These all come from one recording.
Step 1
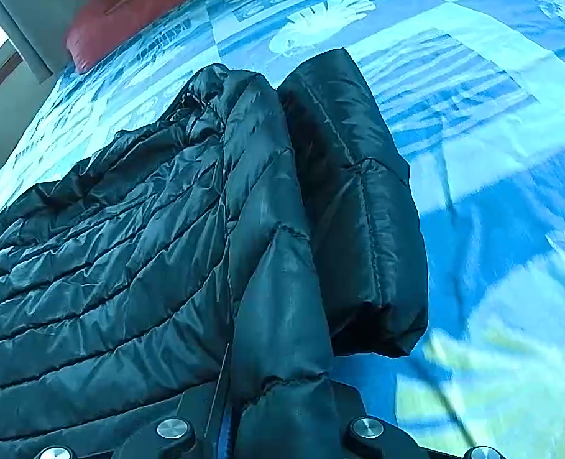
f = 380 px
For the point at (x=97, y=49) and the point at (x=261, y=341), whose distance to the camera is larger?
Probably the point at (x=97, y=49).

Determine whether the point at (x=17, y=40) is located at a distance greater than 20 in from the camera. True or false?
true

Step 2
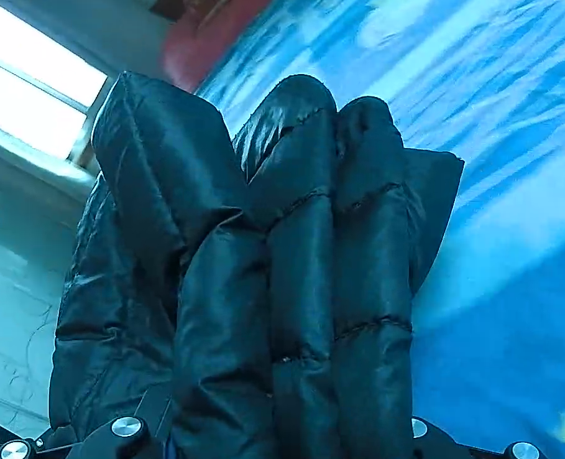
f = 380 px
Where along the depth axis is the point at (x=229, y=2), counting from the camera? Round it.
Looks like 48 in.

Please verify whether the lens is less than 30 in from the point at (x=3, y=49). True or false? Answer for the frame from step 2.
false

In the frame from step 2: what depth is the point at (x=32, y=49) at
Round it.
It's roughly 71 in from the lens.

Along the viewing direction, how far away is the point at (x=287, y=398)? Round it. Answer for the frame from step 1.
Its depth is about 3 in.

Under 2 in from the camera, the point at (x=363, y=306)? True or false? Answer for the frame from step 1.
false

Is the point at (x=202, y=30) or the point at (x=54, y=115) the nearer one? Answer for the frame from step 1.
Pretty sure it's the point at (x=202, y=30).

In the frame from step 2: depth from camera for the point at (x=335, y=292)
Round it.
About 4 in from the camera.

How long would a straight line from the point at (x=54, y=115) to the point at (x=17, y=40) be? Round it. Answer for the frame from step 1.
It comes to 37 in.

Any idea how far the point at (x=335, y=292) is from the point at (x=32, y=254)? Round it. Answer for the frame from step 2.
Around 108 in.

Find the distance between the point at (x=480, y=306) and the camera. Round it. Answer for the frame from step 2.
Roughly 6 in.

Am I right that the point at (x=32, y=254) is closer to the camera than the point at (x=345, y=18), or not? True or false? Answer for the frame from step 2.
false

